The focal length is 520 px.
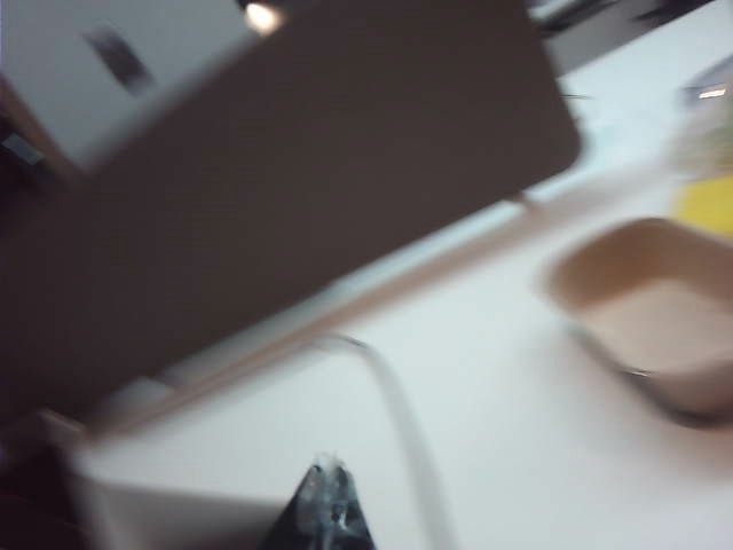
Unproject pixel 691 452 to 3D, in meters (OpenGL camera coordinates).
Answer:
(0.161, -0.090, -0.265)

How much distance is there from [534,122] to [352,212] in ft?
0.84

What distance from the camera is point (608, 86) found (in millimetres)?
886

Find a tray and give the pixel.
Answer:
(647, 308)

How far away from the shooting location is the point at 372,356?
0.52 meters

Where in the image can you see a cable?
(395, 413)

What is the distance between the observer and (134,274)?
31.07 inches

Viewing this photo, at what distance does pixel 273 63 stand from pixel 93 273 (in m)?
0.43

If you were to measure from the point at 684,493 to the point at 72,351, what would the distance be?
91.0 centimetres

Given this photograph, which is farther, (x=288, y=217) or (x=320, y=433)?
(x=288, y=217)

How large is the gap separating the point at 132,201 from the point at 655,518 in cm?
70.8

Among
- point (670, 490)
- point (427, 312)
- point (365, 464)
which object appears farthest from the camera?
point (427, 312)

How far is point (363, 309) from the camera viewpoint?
0.63 m

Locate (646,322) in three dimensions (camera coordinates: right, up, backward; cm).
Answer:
(19.0, -3.4, -36.4)

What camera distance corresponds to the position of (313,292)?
769mm

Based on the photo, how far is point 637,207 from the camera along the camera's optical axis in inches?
19.92

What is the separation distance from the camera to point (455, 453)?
35.1cm

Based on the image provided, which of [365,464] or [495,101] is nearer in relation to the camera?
[365,464]

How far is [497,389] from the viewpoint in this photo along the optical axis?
38.2cm
